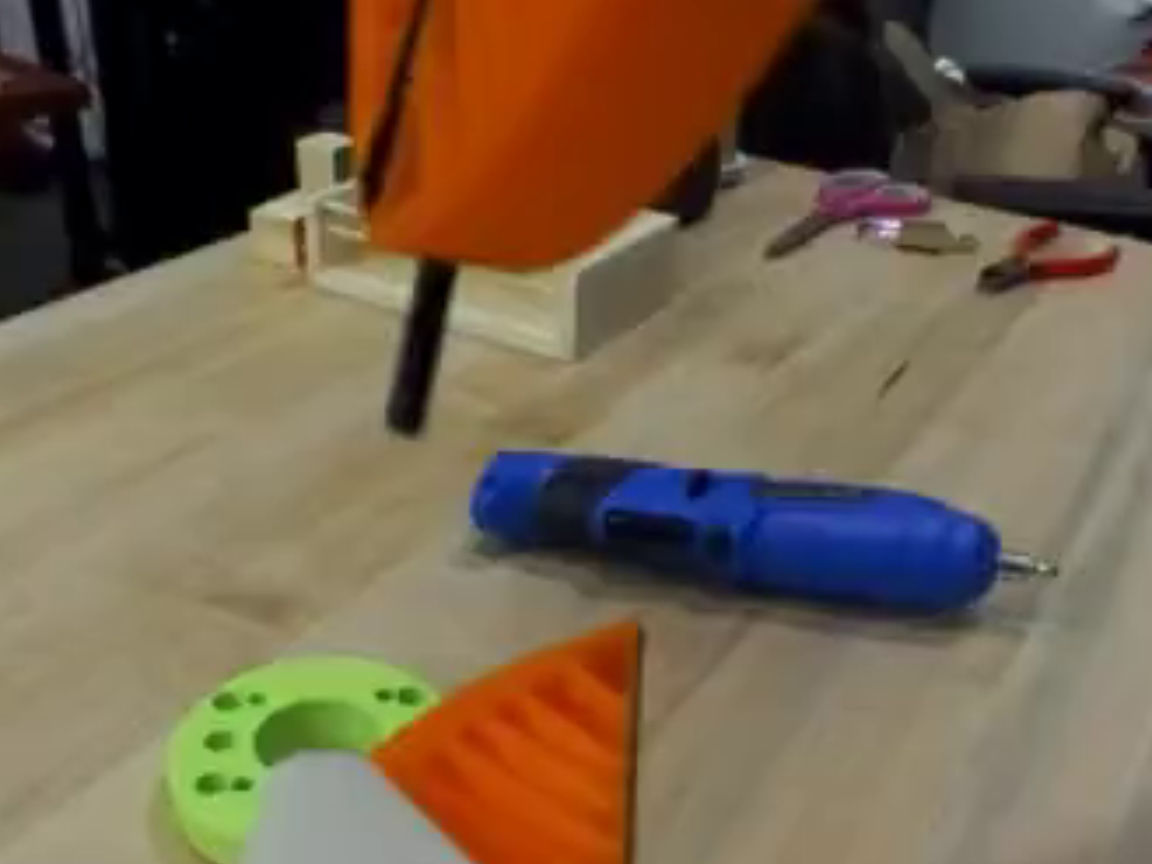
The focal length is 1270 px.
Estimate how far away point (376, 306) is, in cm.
72.5
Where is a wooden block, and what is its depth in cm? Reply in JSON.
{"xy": [558, 309], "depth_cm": 66.7}
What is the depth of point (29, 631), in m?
0.459
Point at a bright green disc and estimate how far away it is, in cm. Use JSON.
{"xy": [323, 701], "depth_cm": 40.6}
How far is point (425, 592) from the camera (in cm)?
49.3
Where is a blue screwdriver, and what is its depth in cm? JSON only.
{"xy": [800, 536], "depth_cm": 48.0}
